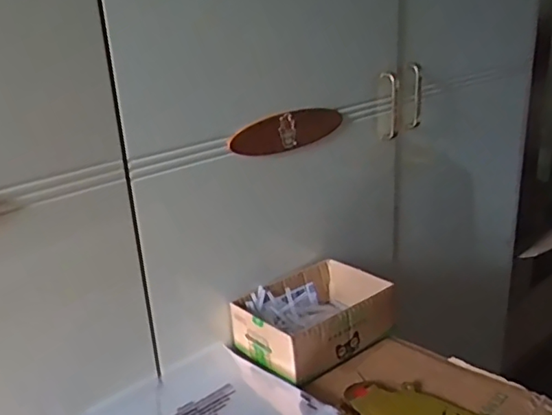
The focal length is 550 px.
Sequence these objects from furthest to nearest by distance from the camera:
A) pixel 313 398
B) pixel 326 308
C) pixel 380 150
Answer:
pixel 380 150 > pixel 326 308 > pixel 313 398

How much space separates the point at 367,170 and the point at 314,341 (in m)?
0.354

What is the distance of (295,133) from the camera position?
0.722 m

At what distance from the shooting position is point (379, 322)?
709 mm

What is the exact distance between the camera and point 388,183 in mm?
911

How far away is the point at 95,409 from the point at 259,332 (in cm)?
20.7

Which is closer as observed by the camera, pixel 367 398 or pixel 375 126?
pixel 367 398

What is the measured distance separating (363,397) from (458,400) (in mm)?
107

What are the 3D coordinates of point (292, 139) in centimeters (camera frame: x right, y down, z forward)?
(2.2, -8.9, 71.5)

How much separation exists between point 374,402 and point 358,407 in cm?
1.9

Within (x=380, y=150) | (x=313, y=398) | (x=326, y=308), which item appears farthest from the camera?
(x=380, y=150)

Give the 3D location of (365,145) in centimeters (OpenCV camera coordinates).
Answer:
(14.4, -10.0, 87.5)

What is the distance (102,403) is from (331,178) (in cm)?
48.5

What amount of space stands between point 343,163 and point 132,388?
46.9 cm

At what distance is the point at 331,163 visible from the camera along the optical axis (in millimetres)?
892

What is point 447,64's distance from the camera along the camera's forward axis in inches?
55.42

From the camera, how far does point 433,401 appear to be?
61.8cm

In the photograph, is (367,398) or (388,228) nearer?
(367,398)

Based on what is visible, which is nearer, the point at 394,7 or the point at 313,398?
the point at 313,398

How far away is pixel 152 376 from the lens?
65.8 centimetres

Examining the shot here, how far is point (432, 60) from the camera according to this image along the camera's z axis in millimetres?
1450

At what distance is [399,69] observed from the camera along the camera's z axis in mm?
861

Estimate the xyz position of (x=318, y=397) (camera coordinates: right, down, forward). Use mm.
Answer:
(48, 218, 627)
